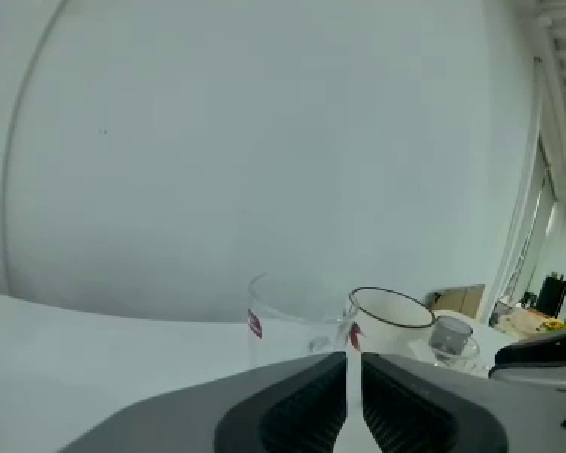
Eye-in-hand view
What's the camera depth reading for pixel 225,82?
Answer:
33.9 cm
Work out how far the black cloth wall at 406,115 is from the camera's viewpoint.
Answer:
no black cloth wall in view
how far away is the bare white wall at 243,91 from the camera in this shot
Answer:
35.1 cm
